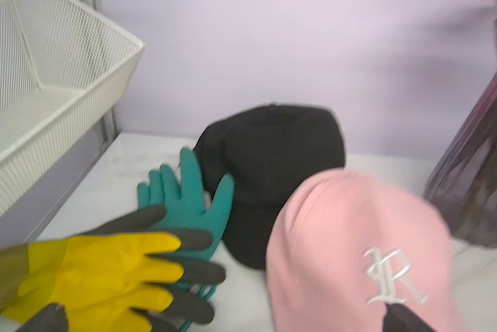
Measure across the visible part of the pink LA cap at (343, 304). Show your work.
Actual size ≈ 15.1 cm
Edges: (274, 325), (449, 274)
Size in pixels = √((449 − 274)² + (325 − 274)²) = 182 px
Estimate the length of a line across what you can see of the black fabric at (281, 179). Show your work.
Actual size ≈ 14.6 cm
Edges: (234, 196), (345, 158)
Size in pixels = √((345 − 234)² + (196 − 158)²) = 117 px
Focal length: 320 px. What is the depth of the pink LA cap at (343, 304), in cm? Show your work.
Distance = focal length × actual size / size in pixels = 320 × 15.1 / 182 = 26.5 cm
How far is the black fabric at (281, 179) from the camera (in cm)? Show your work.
Distance = focal length × actual size / size in pixels = 320 × 14.6 / 117 = 39.9 cm
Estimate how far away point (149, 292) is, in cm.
27.6
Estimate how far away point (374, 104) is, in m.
0.49
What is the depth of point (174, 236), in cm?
31.3
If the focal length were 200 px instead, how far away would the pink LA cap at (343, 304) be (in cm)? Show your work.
Distance = focal length × actual size / size in pixels = 200 × 15.1 / 182 = 16.6 cm
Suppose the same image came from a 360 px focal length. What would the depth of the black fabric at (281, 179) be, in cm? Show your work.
Distance = focal length × actual size / size in pixels = 360 × 14.6 / 117 = 44.9 cm
